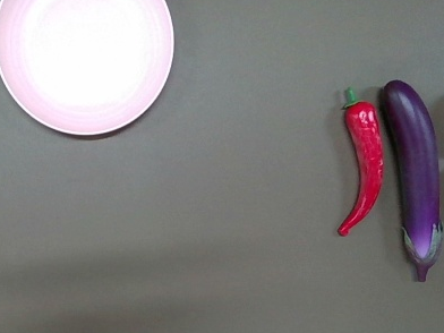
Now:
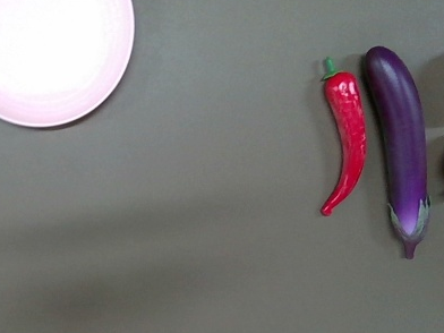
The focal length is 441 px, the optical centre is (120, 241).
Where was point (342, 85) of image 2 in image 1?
[362, 113]
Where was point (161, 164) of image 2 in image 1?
[189, 178]
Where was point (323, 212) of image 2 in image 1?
[340, 232]
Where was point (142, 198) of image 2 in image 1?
[169, 209]
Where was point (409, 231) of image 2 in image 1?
[422, 254]
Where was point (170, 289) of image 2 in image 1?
[191, 298]
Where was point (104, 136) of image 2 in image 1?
[138, 148]
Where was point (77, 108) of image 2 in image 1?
[115, 120]
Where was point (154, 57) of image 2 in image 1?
[189, 78]
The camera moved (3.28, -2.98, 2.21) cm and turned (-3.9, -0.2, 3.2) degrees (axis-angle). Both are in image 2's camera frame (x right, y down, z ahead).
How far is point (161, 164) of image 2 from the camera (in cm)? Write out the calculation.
Match in image 1: (189, 178)
Lens distortion: small
Corrected for the turn = (189, 178) rotated by (3.9, 0.2, -3.2) degrees = (187, 143)
Shift in x = 187 - 161 = 26 px
Pixels from centre = 187 - 120 = 67 px
Depth = (focal length × move right - pixels from centre × move ahead) / shift = (441 × 3.28 - 67 × 2.21) / 26 = (1446.48 - 148.07) / 26 = 1298.41 / 26 = 49.9 cm
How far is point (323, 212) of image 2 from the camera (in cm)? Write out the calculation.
Match in image 1: (340, 232)
Lens distortion: small
Corrected for the turn = (340, 232) rotated by (3.9, 0.2, -3.2) degrees = (341, 189)
Shift in y = 189 - 212 = -23 px
Pixels from centre = 189 - 241 = -52 px
Depth = (focal length × move down - pixels from centre × move ahead) / shift = (441 × (-2.98) - (-52) × 2.21) / (-23) = (-1314.18 - (-114.92)) / (-23) = -1199.26 / (-23) = 52.1 cm
